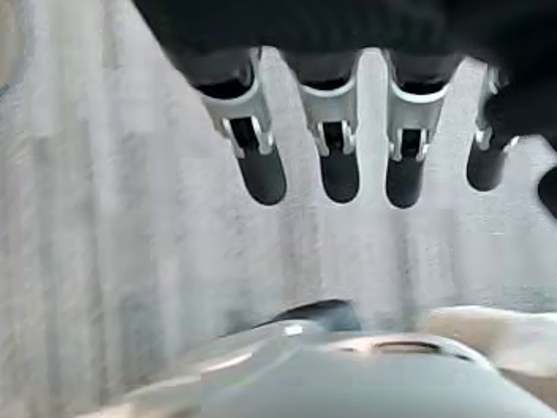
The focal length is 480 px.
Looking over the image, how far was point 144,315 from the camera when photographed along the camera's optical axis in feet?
1.916

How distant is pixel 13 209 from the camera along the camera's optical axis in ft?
2.002

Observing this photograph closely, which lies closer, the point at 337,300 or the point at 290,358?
the point at 290,358

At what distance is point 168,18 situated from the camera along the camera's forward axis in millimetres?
89

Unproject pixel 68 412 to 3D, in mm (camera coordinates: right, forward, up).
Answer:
(-232, 564, -230)

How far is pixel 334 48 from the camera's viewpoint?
0.284ft

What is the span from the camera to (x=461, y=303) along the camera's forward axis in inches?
22.53

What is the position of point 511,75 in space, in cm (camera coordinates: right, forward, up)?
(3.1, 6.2, 1.8)

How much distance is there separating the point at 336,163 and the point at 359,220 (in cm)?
44.2

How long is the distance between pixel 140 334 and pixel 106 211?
0.149m

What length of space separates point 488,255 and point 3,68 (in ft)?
2.022

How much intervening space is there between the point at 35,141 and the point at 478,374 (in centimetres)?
60.9

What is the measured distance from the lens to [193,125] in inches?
24.68

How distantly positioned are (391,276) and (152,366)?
303mm

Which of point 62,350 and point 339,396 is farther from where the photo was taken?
point 62,350

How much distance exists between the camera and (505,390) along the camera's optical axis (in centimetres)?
11.8

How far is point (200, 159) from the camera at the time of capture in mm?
620

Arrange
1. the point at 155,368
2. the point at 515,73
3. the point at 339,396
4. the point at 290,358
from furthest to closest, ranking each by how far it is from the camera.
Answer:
1. the point at 155,368
2. the point at 290,358
3. the point at 339,396
4. the point at 515,73

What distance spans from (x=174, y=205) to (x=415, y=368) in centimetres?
50.3

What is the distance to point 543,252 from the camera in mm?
579

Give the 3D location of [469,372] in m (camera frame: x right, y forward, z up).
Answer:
(0.055, 0.128, -0.047)

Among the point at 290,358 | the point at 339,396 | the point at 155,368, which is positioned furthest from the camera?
the point at 155,368

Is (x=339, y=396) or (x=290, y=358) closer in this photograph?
(x=339, y=396)
